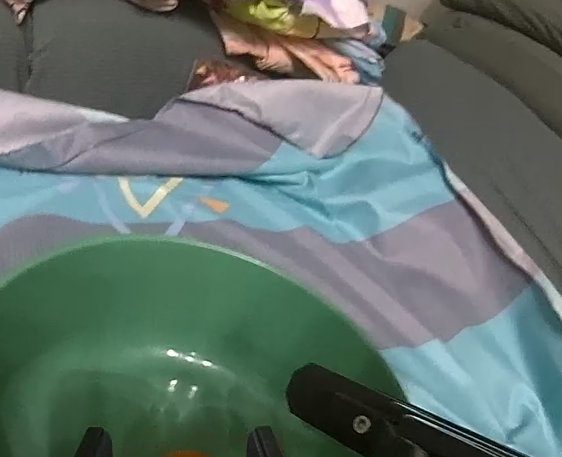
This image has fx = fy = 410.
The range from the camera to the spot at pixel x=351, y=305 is 0.387 m.
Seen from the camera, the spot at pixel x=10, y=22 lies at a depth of 0.395 m.
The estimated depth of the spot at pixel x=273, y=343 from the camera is 0.231 m.
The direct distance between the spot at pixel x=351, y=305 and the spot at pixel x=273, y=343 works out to 0.172 m.
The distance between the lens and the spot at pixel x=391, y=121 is 0.610 m.
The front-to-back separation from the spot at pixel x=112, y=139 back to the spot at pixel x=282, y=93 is 0.145 m.
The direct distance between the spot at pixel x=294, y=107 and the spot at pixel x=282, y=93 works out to 0.024 m.
